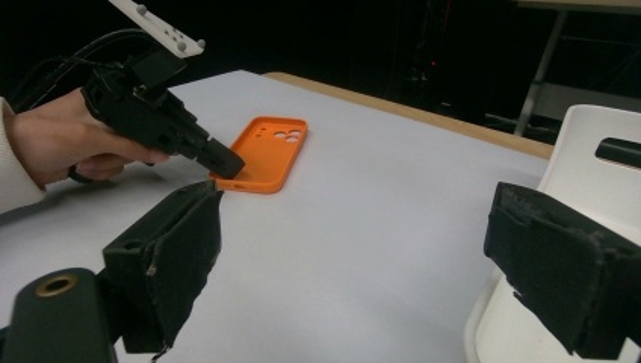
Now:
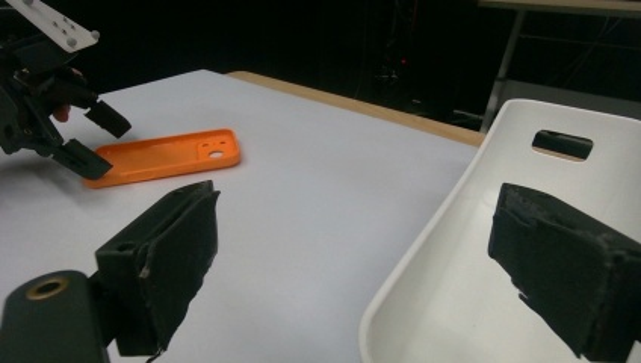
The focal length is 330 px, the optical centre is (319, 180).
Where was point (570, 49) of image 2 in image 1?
[616, 51]
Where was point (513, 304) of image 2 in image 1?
hidden
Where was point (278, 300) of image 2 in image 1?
[334, 303]
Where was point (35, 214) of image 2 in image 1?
[94, 207]
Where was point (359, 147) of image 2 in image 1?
[402, 150]
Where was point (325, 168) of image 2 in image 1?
[370, 171]
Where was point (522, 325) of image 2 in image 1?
hidden
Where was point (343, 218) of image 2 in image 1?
[393, 223]
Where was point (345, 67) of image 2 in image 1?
[375, 68]
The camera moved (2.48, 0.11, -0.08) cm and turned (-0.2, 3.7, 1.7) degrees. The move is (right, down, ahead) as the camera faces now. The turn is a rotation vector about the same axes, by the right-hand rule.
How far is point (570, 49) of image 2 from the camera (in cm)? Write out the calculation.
In image 1: (616, 51)
Lens distortion: small
Corrected for the turn = (616, 51) rotated by (0.2, -3.7, -1.7) degrees = (576, 49)
Shift in x = 576 - 570 = 6 px, too small to triangulate
Depth by eye: about 151.7 cm
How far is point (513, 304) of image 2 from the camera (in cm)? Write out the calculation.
In image 1: hidden, so can't triangulate
Depth by eye: about 21.0 cm
